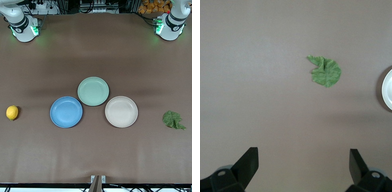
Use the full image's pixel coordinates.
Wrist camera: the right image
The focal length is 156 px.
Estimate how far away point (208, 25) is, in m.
0.577
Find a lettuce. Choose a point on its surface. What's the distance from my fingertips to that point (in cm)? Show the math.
Where the fingertips would meet: at (304, 156), depth ~ 16.4 cm
Lettuce: at (325, 72), depth ~ 59.7 cm
Forward = object depth - fingertip depth = 59.7 - 16.4 = 43.3 cm
Right of the fingertips ~ 5.5 cm
Down from the fingertips ~ -16.0 cm
Distance = sqrt(forward**2 + right**2 + down**2) = sqrt(43.3**2 + 5.5**2 + (-16.0)**2) = 46.5 cm
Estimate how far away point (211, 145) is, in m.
0.644
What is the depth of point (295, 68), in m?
0.599
